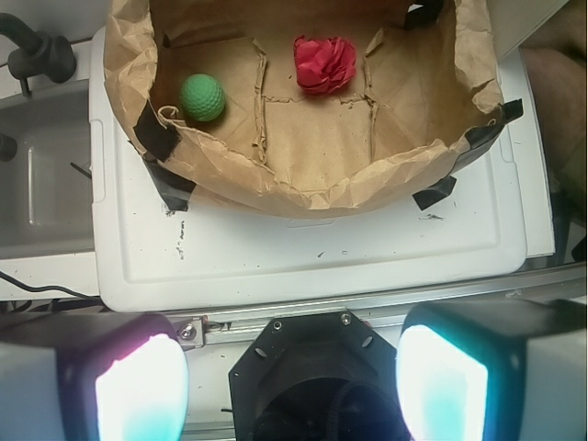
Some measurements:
Give me the depth of pixel (x=179, y=54). (Unit: cm) Answer in a sentence.
I'd say 29 cm.

How far into the scene is pixel (x=304, y=252), counting from the camera (cm)? Answer in a sentence.
I'd say 28 cm.

Pixel (x=373, y=103) to pixel (x=174, y=66), how far (cm)? Tell me briefly.
Close to 20 cm.

Tell me the distance between the camera and pixel (x=329, y=261). (Unit: cm) Tell me briefly.
About 27 cm from the camera.

Pixel (x=283, y=163) is how far from the camera (cm)? Tell me briefly.
About 28 cm.

For the log: distance between pixel (x=283, y=163) and pixel (x=329, y=261) (cm)? Tell me briefly.
Around 10 cm, point to point.

Give the depth of pixel (x=174, y=66) relative to the camera. (Unit: cm) Tell me briefly.
29 cm.

